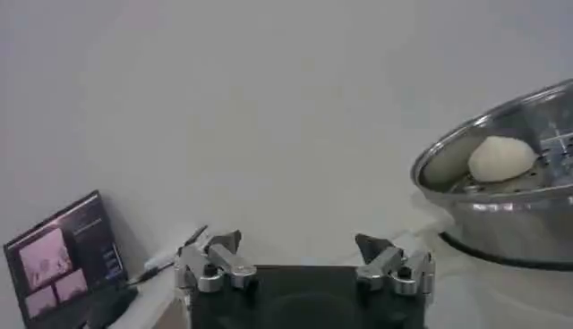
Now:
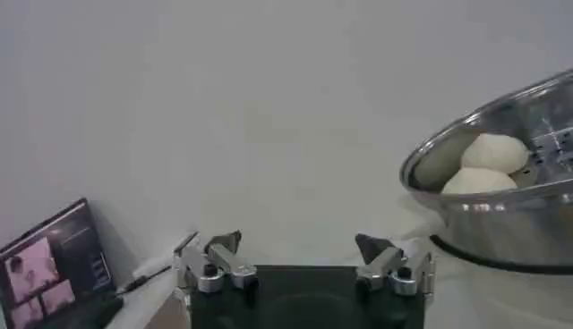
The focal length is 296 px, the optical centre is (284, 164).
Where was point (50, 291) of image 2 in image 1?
[64, 279]
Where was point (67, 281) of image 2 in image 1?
[80, 270]
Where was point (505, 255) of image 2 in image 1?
[511, 252]
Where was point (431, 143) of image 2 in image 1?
[440, 144]
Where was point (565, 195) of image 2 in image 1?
[570, 197]
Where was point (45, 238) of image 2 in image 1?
[58, 229]
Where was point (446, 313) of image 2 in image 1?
[450, 308]
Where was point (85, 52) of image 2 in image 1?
[100, 48]
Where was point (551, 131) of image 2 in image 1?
[557, 135]
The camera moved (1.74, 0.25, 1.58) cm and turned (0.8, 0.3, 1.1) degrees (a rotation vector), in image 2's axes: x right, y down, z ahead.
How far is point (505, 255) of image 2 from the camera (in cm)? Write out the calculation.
In image 1: (511, 252)
Lens distortion: small
Corrected for the turn = (511, 252) rotated by (-0.8, -0.3, -1.1) degrees = (511, 252)
Parallax in x = 511 − 505 = 6 px, too small to triangulate
Depth ≈ 24.2 cm
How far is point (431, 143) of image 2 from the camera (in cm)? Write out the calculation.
In image 1: (440, 144)
Lens distortion: small
Corrected for the turn = (440, 144) rotated by (-0.8, -0.3, -1.1) degrees = (438, 145)
Parallax in x = 438 − 431 = 7 px, too small to triangulate
Depth ≈ 42.5 cm
